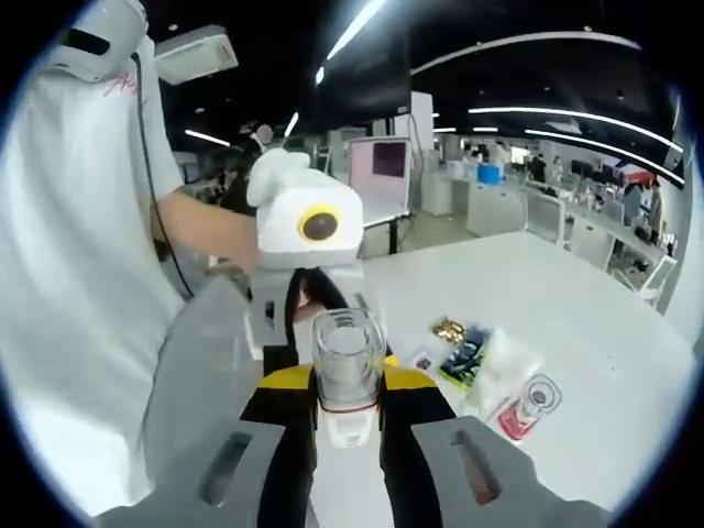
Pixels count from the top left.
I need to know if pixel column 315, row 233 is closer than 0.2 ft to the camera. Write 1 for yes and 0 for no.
0
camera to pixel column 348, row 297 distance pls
0.6 ft.
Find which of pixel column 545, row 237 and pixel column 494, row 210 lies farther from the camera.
Pixel column 494, row 210.
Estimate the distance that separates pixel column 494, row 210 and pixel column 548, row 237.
3.4 ft.
